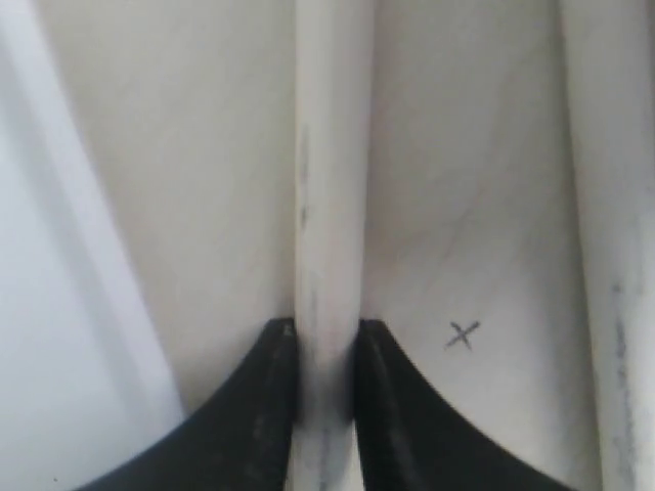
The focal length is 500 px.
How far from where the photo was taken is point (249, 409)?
0.078m

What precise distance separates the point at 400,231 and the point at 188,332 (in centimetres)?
5.5

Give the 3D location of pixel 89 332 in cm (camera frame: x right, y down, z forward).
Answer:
(-5.5, 2.6, 11.9)

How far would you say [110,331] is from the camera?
0.387 feet

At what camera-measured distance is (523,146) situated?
105mm

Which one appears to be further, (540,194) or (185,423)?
(540,194)

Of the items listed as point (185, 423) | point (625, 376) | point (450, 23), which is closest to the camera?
point (185, 423)

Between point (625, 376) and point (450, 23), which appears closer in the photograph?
point (450, 23)

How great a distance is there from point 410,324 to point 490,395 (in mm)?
29

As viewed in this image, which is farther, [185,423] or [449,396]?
[449,396]

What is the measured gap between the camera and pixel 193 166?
0.106 metres

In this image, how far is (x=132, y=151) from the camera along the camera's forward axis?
0.105 meters

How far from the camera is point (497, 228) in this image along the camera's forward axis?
0.366ft

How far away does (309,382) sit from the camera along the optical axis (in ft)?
0.346

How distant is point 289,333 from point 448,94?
5.9 centimetres

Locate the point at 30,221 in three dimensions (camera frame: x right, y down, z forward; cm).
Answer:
(-6.3, 0.0, 11.0)

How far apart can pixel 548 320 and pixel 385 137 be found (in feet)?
0.194

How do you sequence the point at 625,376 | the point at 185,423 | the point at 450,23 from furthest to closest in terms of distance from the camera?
the point at 625,376
the point at 450,23
the point at 185,423

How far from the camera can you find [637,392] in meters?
0.117

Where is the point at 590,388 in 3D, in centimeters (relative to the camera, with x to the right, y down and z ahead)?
(6.6, 4.1, 12.6)

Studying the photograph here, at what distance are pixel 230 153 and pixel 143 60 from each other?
0.024 meters

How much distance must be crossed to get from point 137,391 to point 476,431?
84 millimetres

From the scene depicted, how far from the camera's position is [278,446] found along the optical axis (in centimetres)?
8.3
